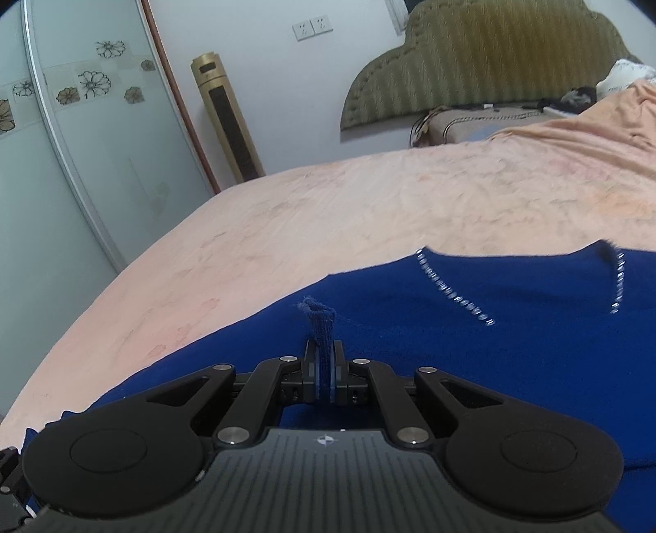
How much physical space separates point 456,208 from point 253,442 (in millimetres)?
343

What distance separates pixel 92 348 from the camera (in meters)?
0.317

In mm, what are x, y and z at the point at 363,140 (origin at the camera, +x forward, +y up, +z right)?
(1308, 619, 180)

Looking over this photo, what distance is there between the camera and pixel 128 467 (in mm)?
40

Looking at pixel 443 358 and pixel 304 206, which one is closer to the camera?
pixel 443 358

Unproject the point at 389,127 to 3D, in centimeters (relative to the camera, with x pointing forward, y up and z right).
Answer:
(126.0, 66.9, 29.4)

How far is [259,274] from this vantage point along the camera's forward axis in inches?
13.38

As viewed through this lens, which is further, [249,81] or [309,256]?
[249,81]

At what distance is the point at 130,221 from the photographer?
943mm

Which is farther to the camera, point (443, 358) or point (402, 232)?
point (402, 232)

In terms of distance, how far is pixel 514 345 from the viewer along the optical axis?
0.536 feet

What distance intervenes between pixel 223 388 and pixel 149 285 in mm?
414

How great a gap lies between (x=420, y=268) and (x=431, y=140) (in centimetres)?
104.4

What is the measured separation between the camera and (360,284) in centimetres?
26.2

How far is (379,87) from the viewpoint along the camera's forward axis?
1133 millimetres

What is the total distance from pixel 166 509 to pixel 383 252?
288 mm

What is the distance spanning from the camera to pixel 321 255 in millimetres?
334
